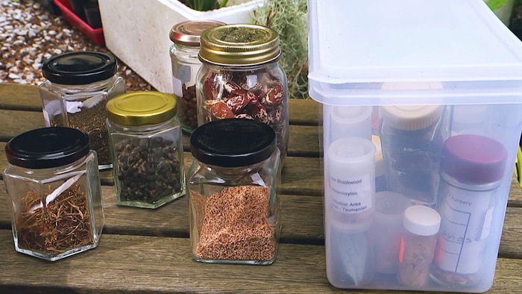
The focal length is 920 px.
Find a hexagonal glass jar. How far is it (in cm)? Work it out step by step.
Position in the image: (145, 149)
Edges: (139, 92), (151, 207)
Size in the image = sqrt((151 - 139)^2 + (207 - 92)^2) = 116 px
Actual size ≈ 8.9 cm
Depth = focal length * actual size / size in the image = 920 * 8.9 / 116 = 70.6 cm
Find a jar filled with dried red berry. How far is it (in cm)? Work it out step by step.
Position in the image: (242, 77)
Edges: (217, 27), (282, 163)
Size in the image = sqrt((282 - 217)^2 + (163 - 27)^2) = 151 px
Actual size ≈ 11.6 cm
Depth = focal length * actual size / size in the image = 920 * 11.6 / 151 = 70.7 cm
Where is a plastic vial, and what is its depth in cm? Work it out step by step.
Position in the image: (467, 206)
Edges: (456, 285), (477, 136)
Size in the image = sqrt((477 - 456)^2 + (285 - 136)^2) = 150 px
Actual size ≈ 9.8 cm
Depth = focal length * actual size / size in the image = 920 * 9.8 / 150 = 60.1 cm
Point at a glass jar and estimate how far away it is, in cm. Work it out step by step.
Position in the image: (233, 193)
Edges: (233, 119), (235, 262)
Size in the image = sqrt((235 - 233)^2 + (262 - 119)^2) = 143 px
Actual size ≈ 10.0 cm
Depth = focal length * actual size / size in the image = 920 * 10.0 / 143 = 64.3 cm
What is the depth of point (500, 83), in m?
0.568
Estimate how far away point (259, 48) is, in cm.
69.2
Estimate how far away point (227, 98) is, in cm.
70.2
